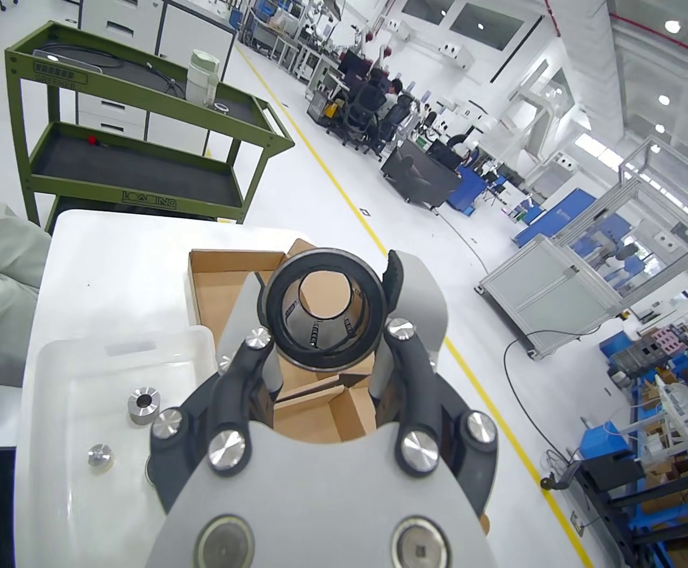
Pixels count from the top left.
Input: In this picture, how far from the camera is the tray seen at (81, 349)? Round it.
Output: 0.3 meters
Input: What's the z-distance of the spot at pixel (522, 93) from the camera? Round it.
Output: 6.2 meters
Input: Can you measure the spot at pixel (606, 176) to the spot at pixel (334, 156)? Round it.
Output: 7.4 meters
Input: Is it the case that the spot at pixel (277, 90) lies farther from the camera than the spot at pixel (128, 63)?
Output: yes
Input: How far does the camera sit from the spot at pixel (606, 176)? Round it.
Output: 6.0 meters
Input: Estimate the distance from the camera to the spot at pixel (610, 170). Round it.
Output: 6.0 meters
